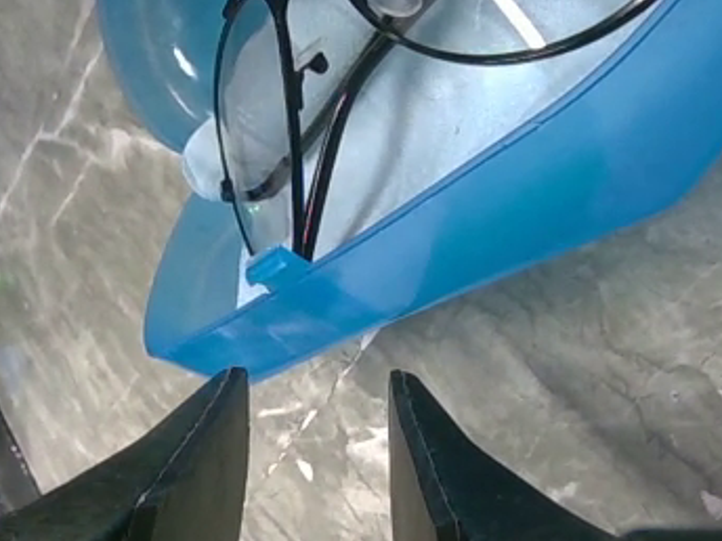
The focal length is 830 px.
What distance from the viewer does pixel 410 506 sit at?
0.339 feet

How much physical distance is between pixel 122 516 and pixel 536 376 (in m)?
0.099

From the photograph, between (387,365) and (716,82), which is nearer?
(716,82)

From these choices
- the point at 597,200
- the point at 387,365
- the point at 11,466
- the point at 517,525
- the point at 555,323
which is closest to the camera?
the point at 517,525

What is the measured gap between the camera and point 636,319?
0.462ft

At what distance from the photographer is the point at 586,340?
0.149 m

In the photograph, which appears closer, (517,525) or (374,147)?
(517,525)

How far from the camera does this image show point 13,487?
48.2 centimetres

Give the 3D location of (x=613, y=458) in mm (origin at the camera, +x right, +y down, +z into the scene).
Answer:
(46, 35, 151)

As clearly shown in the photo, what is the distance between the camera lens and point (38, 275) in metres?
0.360

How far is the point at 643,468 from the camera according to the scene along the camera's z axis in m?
0.147

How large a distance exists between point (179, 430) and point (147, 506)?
26 millimetres

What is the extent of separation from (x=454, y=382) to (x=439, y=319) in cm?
1.4

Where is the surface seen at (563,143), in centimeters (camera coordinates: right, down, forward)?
(2.3, -1.4, 9.3)

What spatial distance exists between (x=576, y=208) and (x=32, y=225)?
30.1 centimetres

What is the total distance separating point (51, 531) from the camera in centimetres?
7.5

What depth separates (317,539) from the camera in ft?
0.779

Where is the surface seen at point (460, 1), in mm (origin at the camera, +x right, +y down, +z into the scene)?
(14, -38, 119)

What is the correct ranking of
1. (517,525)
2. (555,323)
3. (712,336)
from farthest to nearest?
(555,323) > (712,336) > (517,525)

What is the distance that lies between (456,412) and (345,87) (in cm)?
7.8

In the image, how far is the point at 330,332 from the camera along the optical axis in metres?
0.136

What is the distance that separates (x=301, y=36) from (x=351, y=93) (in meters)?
0.018

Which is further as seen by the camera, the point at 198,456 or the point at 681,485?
the point at 681,485
